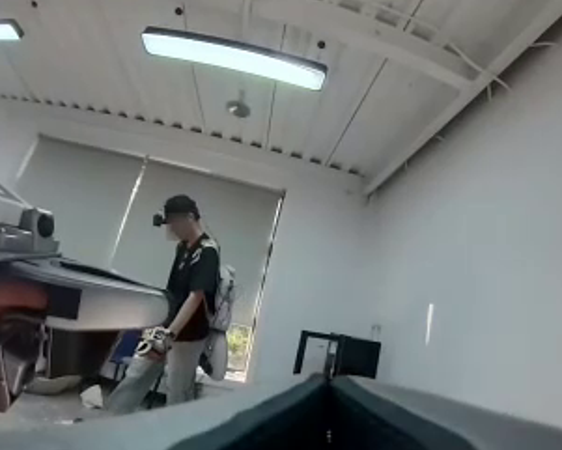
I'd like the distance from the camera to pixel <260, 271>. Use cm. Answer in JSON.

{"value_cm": 346.9}

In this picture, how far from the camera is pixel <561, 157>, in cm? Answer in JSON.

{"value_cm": 96.4}

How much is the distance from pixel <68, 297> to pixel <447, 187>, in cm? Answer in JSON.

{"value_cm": 236.3}

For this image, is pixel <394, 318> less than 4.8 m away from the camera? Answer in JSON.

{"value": true}

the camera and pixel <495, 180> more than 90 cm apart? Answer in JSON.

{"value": true}

